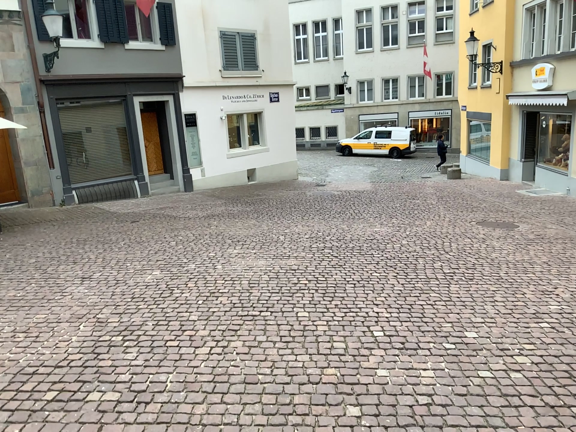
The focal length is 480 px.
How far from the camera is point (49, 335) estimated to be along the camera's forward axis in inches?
149

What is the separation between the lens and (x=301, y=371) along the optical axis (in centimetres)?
320

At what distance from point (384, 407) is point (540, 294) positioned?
2915 mm

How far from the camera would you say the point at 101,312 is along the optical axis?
171 inches

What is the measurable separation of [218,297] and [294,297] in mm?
772

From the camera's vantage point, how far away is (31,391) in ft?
9.51

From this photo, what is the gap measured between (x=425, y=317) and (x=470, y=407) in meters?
1.51

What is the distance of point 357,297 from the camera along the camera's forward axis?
488 centimetres

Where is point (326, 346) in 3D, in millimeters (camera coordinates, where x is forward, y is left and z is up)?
(3592, -323, -976)

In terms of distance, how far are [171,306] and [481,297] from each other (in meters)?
3.08

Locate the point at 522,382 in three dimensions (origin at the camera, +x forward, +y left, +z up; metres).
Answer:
(3.05, -1.52, -1.06)

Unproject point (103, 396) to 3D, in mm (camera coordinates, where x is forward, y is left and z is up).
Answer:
(2873, 1076, -1078)

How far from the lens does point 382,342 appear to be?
3682 millimetres

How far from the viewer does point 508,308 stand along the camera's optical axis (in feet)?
14.7

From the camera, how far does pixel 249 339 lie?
12.2 feet

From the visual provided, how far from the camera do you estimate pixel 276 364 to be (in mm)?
3299
